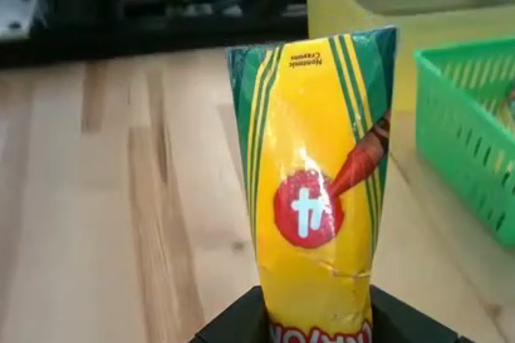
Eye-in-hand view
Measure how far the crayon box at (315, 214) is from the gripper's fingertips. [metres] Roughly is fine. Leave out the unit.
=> 0.04
